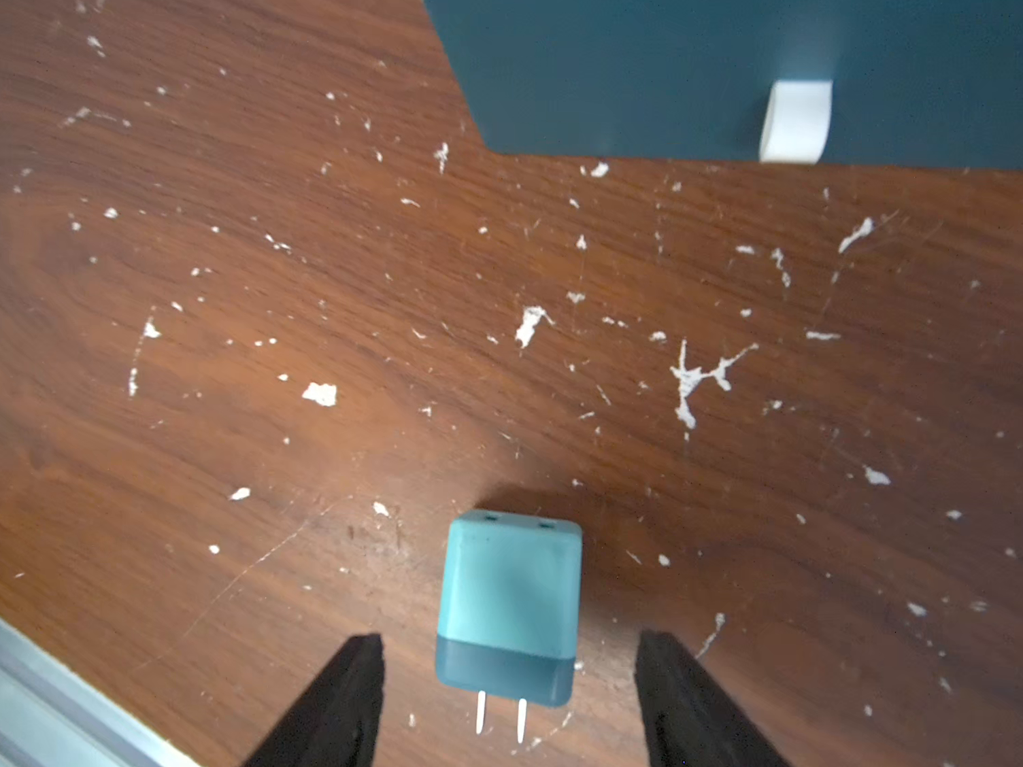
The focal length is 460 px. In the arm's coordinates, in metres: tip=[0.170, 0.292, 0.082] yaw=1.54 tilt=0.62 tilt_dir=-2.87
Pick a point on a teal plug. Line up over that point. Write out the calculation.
Teal plug: at (508, 613)
Going straight down, the gripper lands at: (527, 613)
Gap right in the image ≈ -0.005 m
Gap up in the image ≈ 0.000 m
Image right, in the arm's axes = (cos(yaw), sin(yaw)) = (cos(1.54), sin(1.54)) = (0.031, 1.000)
Image up, in the arm's axes = (-sin(yaw), cos(yaw)) = (-1.000, 0.031)
Move = gap right · image right + gap up · image up = -0.005 · (0.031, 1.000) + 0.000 · (-1.000, 0.031) = (0.000, -0.005) m
Target = tip + move = (0.170, 0.292) + (0.000, -0.005) = (0.170, 0.287) m
Distance to move = √(0.000² + (-0.005)²) = 0.005 m
Lined up before the move (within 0.02 m)? 0.005 < 0.02, so yes
